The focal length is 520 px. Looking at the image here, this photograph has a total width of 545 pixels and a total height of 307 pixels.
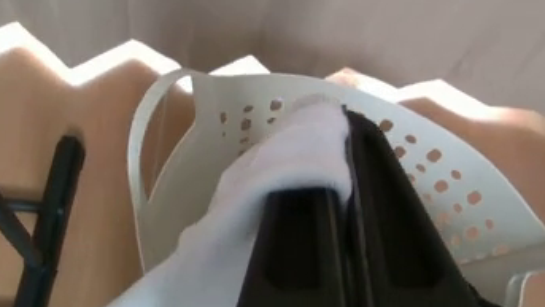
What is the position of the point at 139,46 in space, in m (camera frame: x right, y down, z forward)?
(-0.234, -0.188, 0.918)

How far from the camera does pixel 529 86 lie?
3.164ft

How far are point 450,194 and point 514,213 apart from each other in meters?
0.09

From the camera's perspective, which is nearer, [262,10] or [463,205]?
[463,205]

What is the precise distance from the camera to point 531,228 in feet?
1.83

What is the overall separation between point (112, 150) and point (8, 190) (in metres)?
0.16

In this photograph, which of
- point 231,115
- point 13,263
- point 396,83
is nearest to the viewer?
point 231,115

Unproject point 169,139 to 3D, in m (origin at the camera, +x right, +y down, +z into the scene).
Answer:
(-0.168, -0.024, 0.855)

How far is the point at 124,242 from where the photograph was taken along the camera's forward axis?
767 mm

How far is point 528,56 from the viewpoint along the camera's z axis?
884 millimetres

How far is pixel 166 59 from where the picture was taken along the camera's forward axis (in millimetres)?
926

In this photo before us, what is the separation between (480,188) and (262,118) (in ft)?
0.91

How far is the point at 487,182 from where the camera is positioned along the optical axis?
0.60m

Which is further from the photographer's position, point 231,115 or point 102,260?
point 102,260

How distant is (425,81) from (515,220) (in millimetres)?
446

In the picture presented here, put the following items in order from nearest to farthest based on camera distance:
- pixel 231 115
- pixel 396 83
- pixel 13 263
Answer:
pixel 231 115 → pixel 13 263 → pixel 396 83

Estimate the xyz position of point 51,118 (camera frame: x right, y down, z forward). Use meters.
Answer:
(-0.349, -0.056, 0.830)

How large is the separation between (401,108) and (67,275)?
50.9 centimetres

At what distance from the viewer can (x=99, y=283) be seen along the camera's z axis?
28.89 inches

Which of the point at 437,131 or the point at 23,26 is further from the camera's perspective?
the point at 23,26

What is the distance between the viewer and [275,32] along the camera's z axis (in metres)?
0.87

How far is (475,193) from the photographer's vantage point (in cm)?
62.0

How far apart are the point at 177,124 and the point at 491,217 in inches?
20.18
